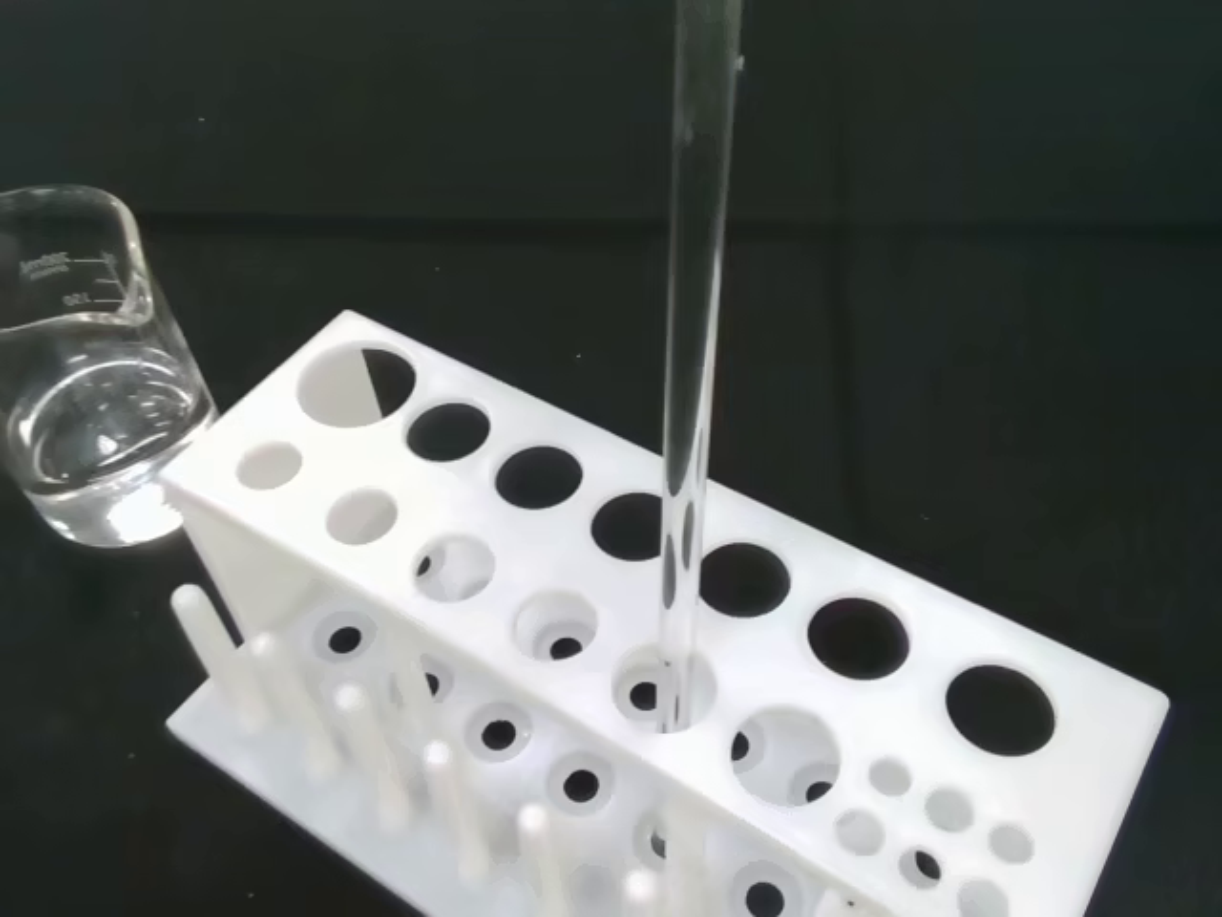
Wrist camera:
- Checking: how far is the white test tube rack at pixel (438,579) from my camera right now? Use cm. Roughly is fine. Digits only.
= 27
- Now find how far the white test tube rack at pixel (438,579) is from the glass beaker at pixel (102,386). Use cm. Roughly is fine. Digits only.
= 14
